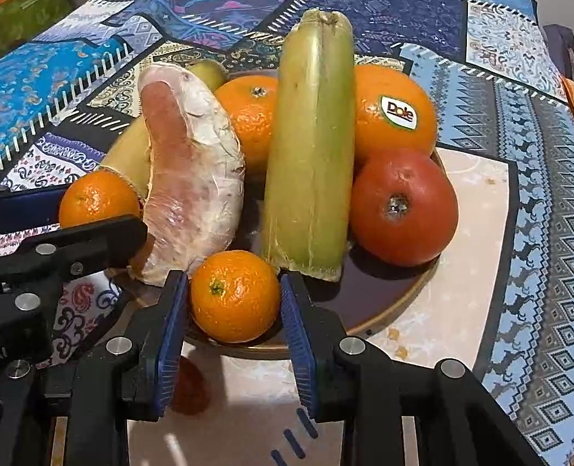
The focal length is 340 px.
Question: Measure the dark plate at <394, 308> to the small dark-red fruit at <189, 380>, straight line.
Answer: 88 mm.

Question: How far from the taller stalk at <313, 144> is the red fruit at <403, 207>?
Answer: 41 mm.

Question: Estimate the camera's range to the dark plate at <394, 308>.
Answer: 131 mm.

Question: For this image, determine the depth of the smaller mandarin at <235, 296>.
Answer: 110 mm.

